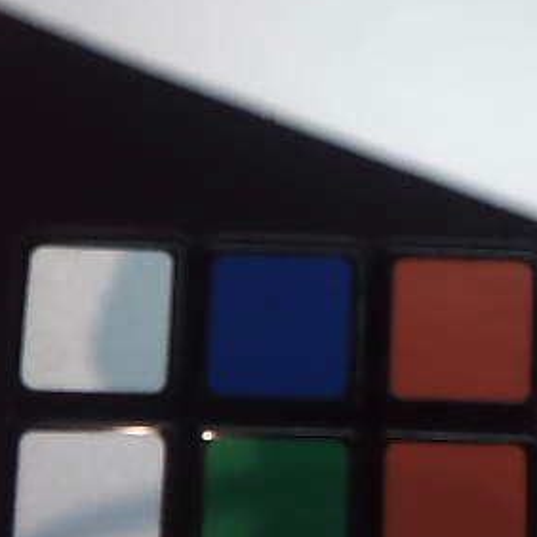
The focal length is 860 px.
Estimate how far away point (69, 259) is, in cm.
9.5
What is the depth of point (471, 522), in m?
0.095
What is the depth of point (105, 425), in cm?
9.4
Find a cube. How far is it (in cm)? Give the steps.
Pixel: (277, 459)
Endpoints: (205, 510), (347, 514)
Span in the image = √((347 − 205)² + (514 − 510)²) = 142 px
Actual span ≈ 1.5 cm
Distance = focal length × actual span ÷ span in the image = 860 × 1.5 ÷ 142 = 9.1 cm
